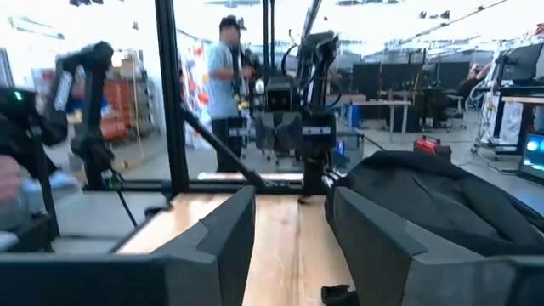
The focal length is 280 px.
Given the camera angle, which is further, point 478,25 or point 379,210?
point 478,25

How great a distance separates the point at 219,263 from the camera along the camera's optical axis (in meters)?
0.056

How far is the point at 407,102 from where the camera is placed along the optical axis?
4.433 meters

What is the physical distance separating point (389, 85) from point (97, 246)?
4.453 metres

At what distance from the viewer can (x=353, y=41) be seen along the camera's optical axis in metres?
4.436

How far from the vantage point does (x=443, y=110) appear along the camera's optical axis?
4381 millimetres

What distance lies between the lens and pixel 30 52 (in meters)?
3.649

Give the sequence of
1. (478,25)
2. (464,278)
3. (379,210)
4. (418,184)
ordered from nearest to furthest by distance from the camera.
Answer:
1. (464,278)
2. (379,210)
3. (418,184)
4. (478,25)

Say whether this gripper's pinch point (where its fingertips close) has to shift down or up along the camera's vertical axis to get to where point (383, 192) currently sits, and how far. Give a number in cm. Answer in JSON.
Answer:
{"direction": "down", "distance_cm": 4.7}

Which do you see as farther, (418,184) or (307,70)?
(307,70)

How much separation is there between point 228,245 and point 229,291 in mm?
12

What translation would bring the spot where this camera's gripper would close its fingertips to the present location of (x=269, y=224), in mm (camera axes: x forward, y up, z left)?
(451, -126, 14)

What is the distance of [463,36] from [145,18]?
4.768 meters

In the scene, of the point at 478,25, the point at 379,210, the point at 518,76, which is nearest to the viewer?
the point at 379,210

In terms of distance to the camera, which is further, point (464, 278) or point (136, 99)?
point (136, 99)

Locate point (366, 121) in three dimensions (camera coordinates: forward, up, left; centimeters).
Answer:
(467.4, 52.5, -162.5)

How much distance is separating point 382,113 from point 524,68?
6.112 ft

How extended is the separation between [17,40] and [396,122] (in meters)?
5.498

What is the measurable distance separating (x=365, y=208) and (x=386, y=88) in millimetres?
4939

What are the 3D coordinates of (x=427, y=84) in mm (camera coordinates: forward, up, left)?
(4410, 1098, -2510)

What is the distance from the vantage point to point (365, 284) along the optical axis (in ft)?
0.262

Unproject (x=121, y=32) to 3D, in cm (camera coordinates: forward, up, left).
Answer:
(409.9, 179.5, 222.9)

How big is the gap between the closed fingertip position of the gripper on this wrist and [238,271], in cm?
4.2

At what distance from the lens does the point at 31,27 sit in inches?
142.54

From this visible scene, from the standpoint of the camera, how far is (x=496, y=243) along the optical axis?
237 mm

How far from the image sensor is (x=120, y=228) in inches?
79.49

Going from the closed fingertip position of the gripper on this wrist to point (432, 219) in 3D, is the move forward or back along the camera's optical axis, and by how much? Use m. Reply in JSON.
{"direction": "forward", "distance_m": 0.269}
